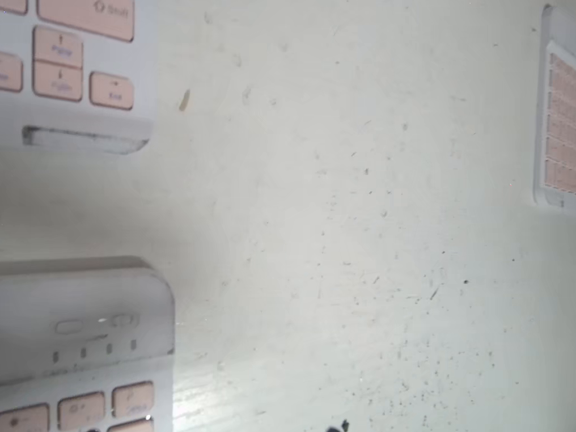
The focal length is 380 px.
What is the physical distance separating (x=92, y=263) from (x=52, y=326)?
0.022m

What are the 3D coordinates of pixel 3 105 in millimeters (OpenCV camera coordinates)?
(-77, -28, 91)

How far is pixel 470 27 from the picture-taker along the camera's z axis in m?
0.277

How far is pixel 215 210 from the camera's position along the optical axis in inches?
5.72

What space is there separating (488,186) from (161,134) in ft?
0.794

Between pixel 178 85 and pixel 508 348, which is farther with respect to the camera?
pixel 508 348

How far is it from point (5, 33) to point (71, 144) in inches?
1.24

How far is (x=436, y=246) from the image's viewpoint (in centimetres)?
25.1

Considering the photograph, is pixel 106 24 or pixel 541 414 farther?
pixel 541 414

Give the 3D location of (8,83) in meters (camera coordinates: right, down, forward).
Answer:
(-0.076, -0.034, 0.092)

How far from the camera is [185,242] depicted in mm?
136

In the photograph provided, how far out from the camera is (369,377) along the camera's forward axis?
0.209 m

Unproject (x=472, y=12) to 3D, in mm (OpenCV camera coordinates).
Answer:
(114, -122, 280)

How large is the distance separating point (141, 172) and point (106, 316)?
46 millimetres

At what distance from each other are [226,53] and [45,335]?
0.376 feet

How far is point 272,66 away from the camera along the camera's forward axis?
16.5cm

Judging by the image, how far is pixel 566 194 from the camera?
381mm

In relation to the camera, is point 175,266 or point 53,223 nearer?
point 53,223

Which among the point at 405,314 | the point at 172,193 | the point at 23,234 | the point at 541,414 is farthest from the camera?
the point at 541,414

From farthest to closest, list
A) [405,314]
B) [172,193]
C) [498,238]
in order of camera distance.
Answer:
[498,238], [405,314], [172,193]

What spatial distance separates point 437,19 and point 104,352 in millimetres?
249

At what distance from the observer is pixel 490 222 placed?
0.298 metres

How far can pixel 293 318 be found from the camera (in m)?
0.173
